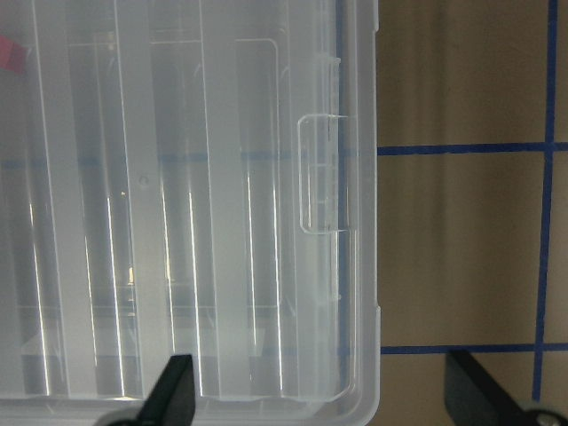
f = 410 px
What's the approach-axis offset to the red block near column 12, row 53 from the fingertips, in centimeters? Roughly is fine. 18 centimeters
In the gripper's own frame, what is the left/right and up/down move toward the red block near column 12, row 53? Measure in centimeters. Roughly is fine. left by 23 centimeters; up by 16 centimeters
